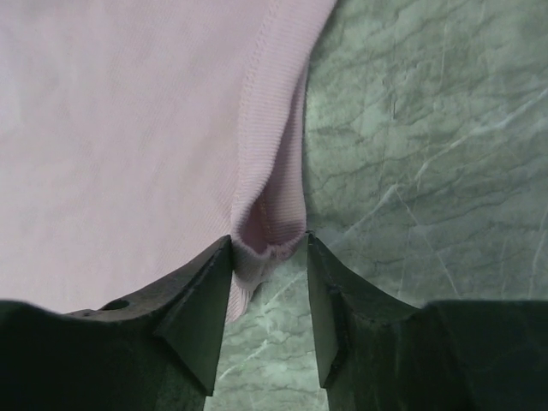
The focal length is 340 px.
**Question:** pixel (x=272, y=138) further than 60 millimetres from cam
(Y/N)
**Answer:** Y

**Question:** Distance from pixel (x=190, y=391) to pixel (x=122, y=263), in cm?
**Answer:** 13.2 centimetres

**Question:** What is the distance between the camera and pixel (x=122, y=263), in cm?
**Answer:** 19.6 centimetres

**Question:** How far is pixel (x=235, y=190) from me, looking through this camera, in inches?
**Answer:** 6.3 inches

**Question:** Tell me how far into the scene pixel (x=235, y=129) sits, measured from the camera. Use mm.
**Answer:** 155 millimetres

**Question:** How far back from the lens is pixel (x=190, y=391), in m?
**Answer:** 0.084 metres

